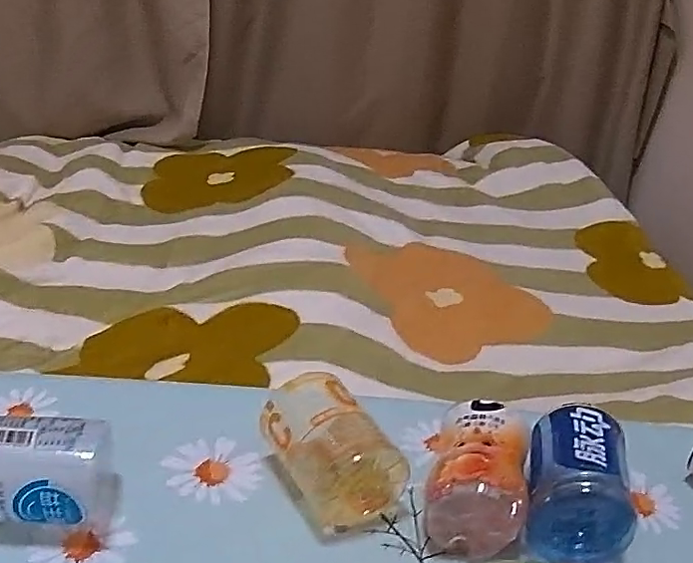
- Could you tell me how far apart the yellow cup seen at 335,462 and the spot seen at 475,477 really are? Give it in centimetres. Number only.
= 7.5
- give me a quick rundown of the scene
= Several plastic bottles are on a surface with a daisy print. Behind it is a bed-like area covered in wavy striped fabric with large flowers. A curtain hangs at the back.
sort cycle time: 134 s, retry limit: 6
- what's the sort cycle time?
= 134 s
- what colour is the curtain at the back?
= brown / taupe
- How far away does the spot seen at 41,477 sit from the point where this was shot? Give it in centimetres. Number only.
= 35.1
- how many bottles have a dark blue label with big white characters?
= just one
